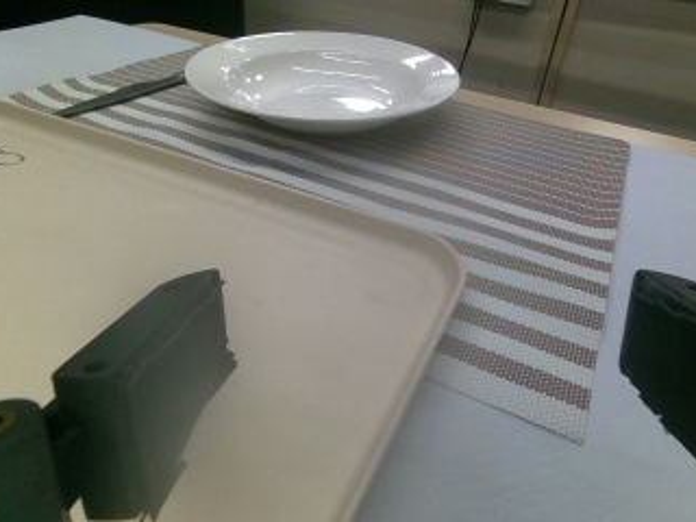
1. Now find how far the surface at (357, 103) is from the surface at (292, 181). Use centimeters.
13.2 centimeters
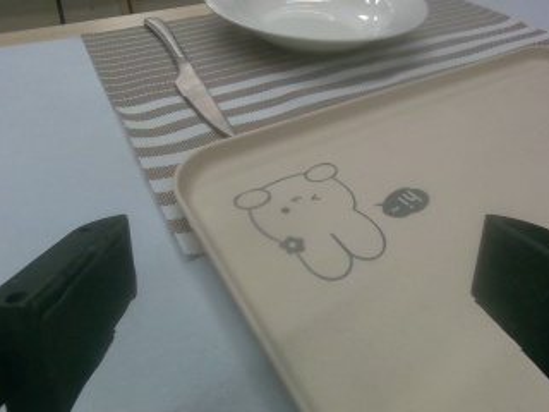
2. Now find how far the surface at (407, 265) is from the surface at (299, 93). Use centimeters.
16.5 centimeters
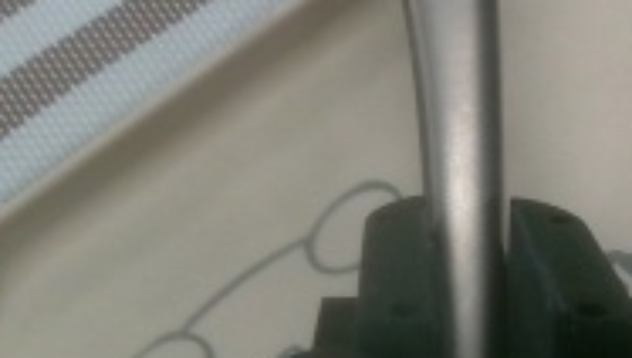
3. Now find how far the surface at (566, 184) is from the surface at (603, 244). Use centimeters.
1.4 centimeters
